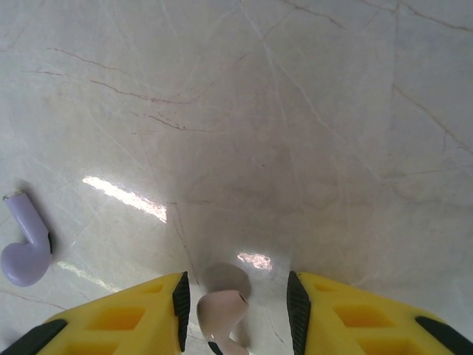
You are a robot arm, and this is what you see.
In gripper coordinates, the offset from the fingertips to the pale pink earbud located at (221, 316) is 0.5 cm left, 0.5 cm down and 0.7 cm back.
